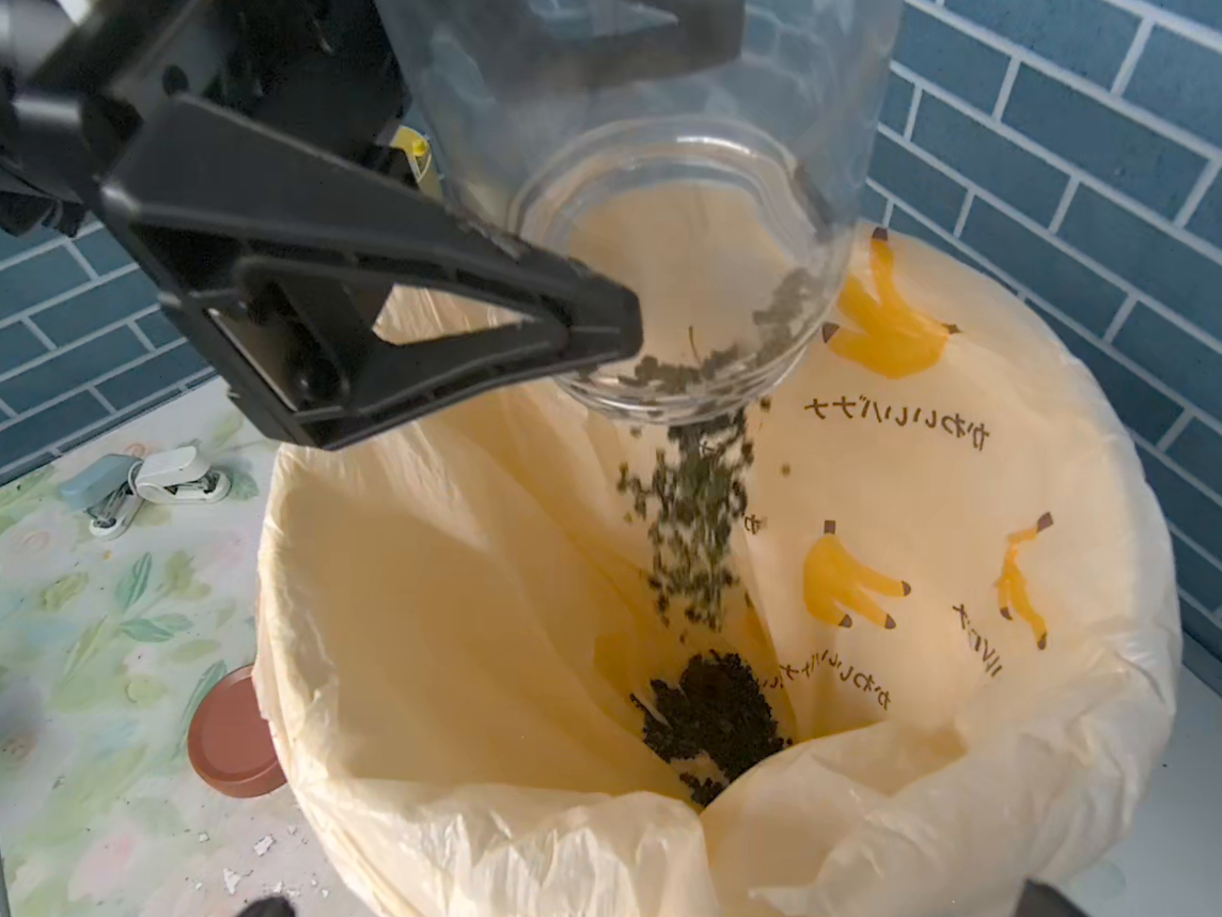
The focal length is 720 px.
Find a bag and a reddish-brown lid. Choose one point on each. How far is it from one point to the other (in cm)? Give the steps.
Bag: at (953, 632), depth: about 33.3 cm
Reddish-brown lid: at (233, 757), depth: about 47.7 cm
Gap across the image: about 42.5 cm
Depth gap = 47.7 - 33.3 = 14.4 cm
Distance = sqrt(gap across the image^2 + depth gap^2) = sqrt(42.5^2 + 14.4^2) = 44.9 cm
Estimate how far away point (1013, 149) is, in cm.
44.9
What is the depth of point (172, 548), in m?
0.578
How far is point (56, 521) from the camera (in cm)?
59.7
